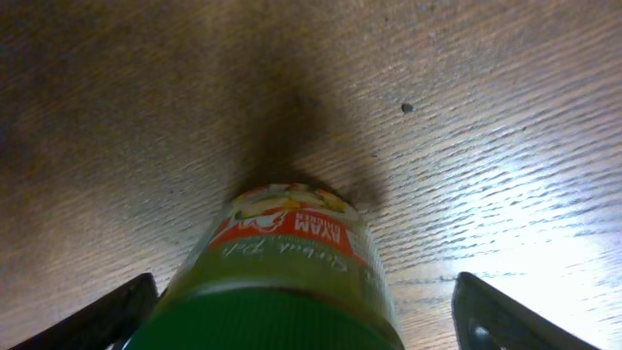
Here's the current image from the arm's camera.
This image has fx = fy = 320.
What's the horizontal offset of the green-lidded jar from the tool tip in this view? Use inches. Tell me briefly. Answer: Roughly 0.2 in left for the green-lidded jar.
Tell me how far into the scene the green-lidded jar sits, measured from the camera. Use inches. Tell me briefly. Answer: Close to 2.5 in.
